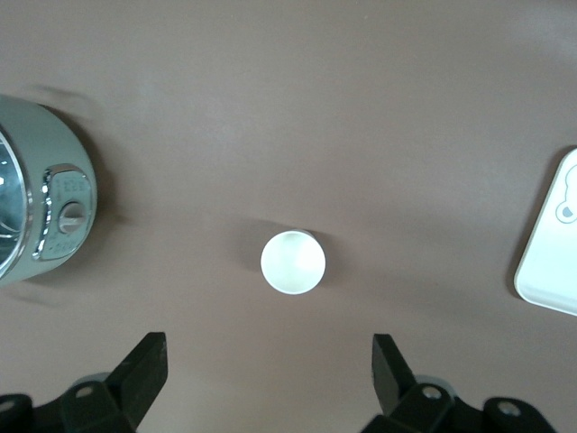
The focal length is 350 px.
Prompt: which one closer to camera, point column 438, row 119 or point column 29, row 165?
[A] point column 438, row 119
[B] point column 29, row 165
Response: B

Prompt: How much distance separates the camera from point column 407, row 267?
[A] 106 centimeters
[B] 229 centimeters
[C] 49 centimeters
[D] 23 centimeters
Response: C

Prompt: Is point column 128, row 393 further back in the scene than point column 170, row 344?
[A] Yes
[B] No
Response: B

Prompt: How far does the camera sit from point column 540, row 167?
[A] 94 centimeters
[B] 46 centimeters
Response: B

